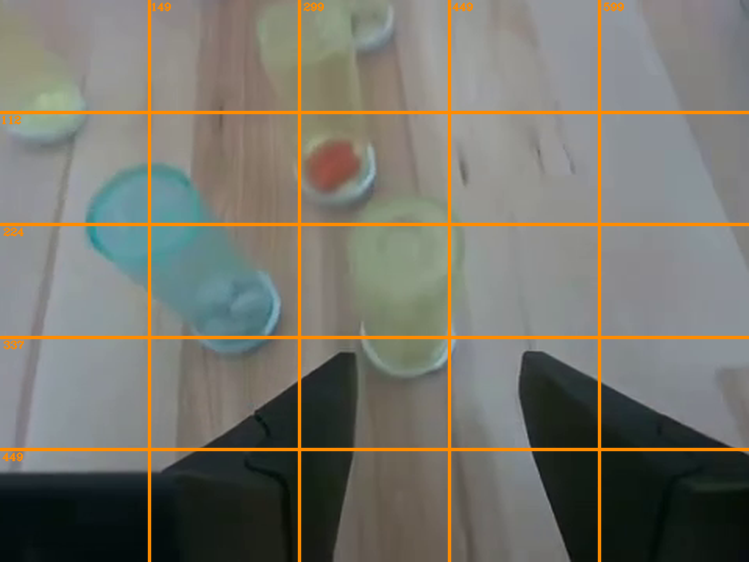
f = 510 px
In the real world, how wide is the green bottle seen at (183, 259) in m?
about 0.022 m
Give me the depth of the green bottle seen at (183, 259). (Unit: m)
about 0.102 m
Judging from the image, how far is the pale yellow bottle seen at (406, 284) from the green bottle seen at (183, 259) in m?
about 0.045 m
